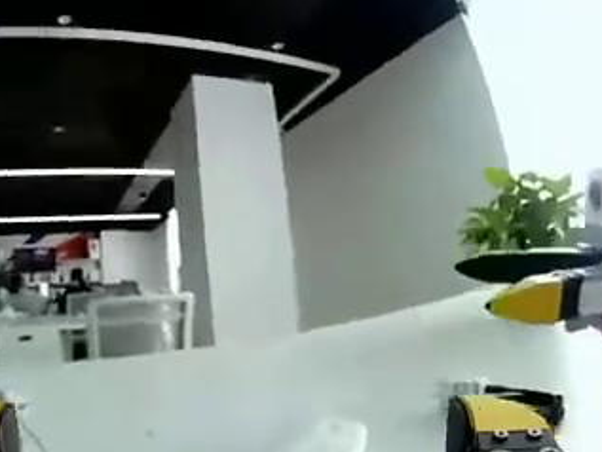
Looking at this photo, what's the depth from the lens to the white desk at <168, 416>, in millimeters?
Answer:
416 mm
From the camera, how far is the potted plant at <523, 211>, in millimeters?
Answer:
840 mm
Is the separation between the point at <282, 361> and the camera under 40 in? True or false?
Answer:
true
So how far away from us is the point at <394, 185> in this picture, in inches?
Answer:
116.0 in
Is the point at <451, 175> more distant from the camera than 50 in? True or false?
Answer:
true
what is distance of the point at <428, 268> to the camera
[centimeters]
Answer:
267.5 cm
